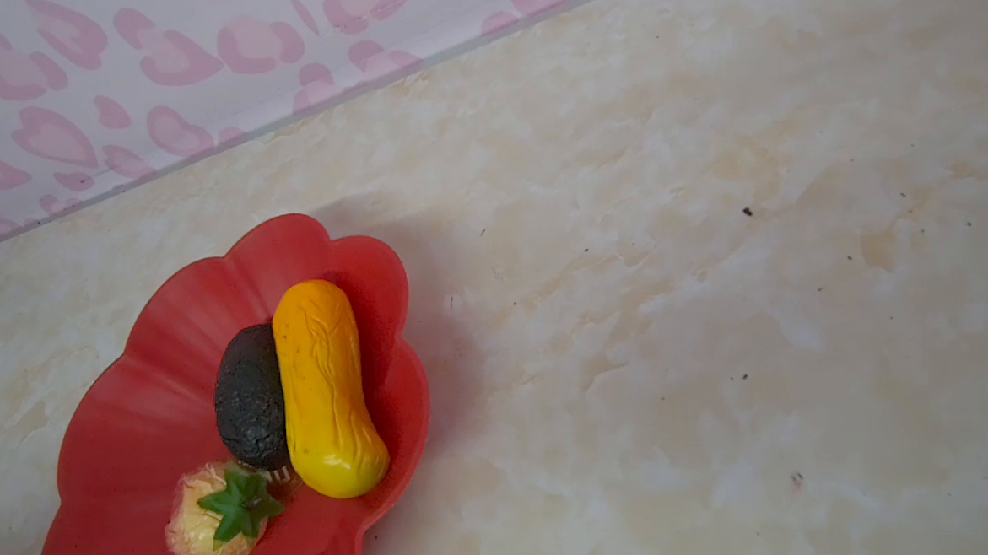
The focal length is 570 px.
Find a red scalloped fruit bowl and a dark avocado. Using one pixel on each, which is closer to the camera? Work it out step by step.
Red scalloped fruit bowl: at (143, 434), depth ≈ 36.5 cm
Dark avocado: at (251, 409), depth ≈ 31.0 cm
Compare the depths: 31.0 < 36.5
Answer: dark avocado
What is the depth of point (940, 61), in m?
0.295
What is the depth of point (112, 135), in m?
0.562
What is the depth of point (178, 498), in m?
0.299
